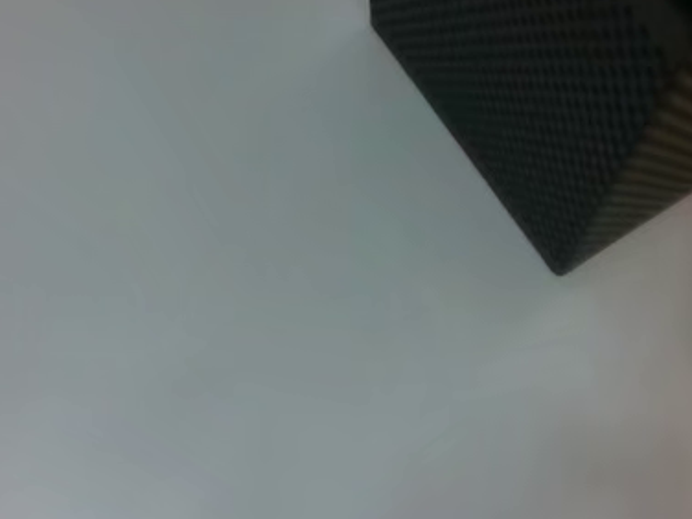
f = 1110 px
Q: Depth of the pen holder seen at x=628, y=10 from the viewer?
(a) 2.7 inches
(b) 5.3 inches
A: b
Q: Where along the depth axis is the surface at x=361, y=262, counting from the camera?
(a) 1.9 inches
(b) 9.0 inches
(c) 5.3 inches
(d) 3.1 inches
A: b
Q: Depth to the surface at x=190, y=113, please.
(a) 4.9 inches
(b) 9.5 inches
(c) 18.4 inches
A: b
